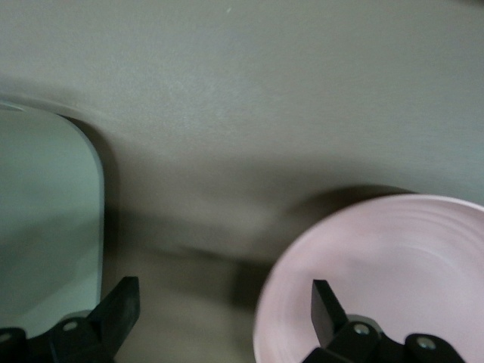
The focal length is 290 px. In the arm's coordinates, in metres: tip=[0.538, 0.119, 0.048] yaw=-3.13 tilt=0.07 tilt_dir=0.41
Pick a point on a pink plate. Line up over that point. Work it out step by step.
Pink plate: at (398, 257)
Spot straight below the gripper: (234, 261)
Gap right in the image ~ 0.116 m
Gap up in the image ~ 0.004 m
Image right, in the arm's axes = (cos(yaw), sin(yaw)) = (cos(-3.13), sin(-3.13)) = (-1.000, -0.012)
Image up, in the arm's axes = (-sin(yaw), cos(yaw)) = (0.012, -1.000)
Move = gap right * image right + gap up * image up = 0.116 * (-1.000, -0.012) + 0.004 * (0.012, -1.000) = (-0.116, -0.005) m
Target = tip + move = (0.538, 0.119) + (-0.116, -0.005) = (0.422, 0.114) m
Distance to move = sqrt((-0.116)**2 + (-0.005)**2) = 0.116 m
Lined up already (within 0.02 m)? 0.116 >= 0.02, so no
